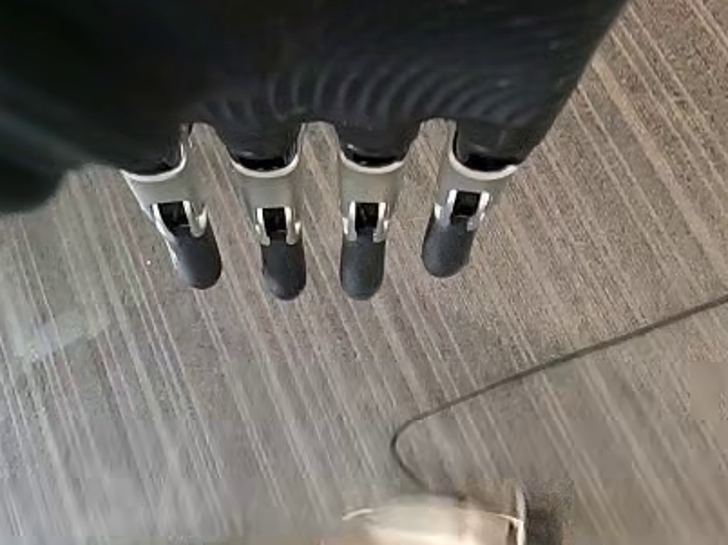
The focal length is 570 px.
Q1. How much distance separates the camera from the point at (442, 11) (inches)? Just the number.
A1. 2.8

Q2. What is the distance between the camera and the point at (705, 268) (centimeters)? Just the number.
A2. 56.7

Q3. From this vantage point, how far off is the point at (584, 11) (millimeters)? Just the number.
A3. 79

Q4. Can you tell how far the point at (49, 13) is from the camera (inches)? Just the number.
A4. 3.0

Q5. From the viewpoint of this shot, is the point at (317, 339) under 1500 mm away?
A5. Yes

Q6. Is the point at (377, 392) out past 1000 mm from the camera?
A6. No

